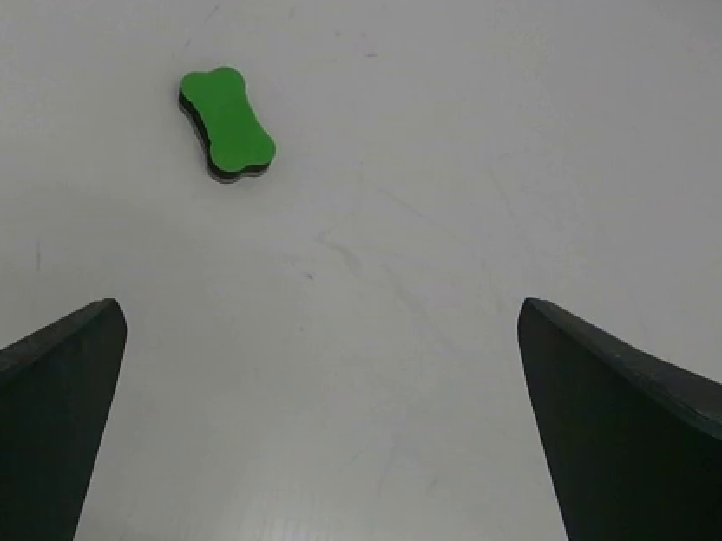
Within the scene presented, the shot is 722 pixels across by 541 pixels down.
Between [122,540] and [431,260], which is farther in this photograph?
[431,260]

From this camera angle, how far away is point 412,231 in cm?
43.9

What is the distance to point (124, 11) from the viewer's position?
0.43 metres

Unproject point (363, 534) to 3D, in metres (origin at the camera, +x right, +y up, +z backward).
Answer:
(0.001, -0.136, -0.356)

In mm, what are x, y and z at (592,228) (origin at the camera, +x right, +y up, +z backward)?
(164, 31, -491)

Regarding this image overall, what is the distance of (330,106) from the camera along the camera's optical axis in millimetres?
457

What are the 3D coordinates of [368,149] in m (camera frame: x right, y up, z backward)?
(0.005, 0.081, -0.453)

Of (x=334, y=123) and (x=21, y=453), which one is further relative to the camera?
(x=334, y=123)

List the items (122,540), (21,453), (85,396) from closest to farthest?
(21,453)
(85,396)
(122,540)

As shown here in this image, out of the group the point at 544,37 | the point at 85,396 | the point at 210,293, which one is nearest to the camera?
the point at 85,396

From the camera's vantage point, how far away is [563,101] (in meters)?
0.53

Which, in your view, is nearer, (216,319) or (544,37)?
(216,319)

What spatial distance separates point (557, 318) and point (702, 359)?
39.7cm

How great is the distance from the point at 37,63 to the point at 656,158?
1.489 ft

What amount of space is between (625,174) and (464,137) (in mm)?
135

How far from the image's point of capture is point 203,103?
403 mm

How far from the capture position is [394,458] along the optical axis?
1.239 feet

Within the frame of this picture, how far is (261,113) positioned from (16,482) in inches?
14.19

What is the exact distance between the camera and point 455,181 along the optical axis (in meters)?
0.47

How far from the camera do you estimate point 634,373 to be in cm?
10.4

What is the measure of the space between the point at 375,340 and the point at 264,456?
0.305ft

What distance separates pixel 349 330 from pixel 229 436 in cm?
9.1

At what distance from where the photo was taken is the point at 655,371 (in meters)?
0.11
